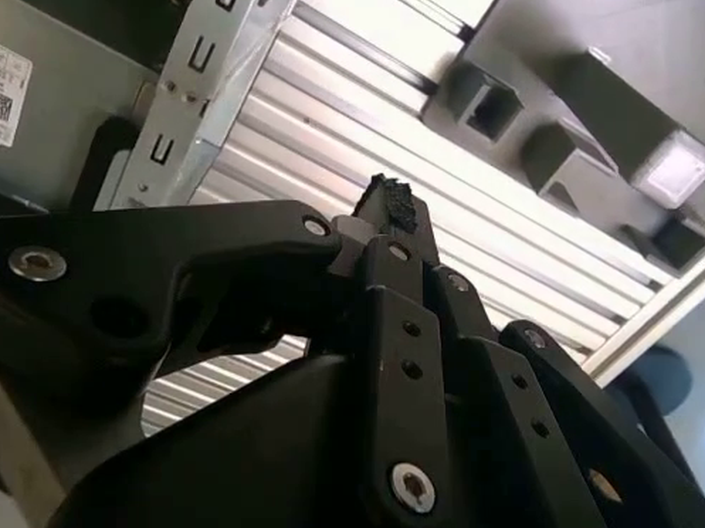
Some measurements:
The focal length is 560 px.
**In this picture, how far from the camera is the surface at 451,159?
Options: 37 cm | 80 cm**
37 cm

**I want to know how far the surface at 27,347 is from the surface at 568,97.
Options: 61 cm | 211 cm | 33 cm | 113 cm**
33 cm

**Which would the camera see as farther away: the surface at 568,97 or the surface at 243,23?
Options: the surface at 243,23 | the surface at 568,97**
the surface at 568,97

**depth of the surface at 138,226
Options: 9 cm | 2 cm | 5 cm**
9 cm

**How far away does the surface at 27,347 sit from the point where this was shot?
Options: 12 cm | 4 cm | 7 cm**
7 cm

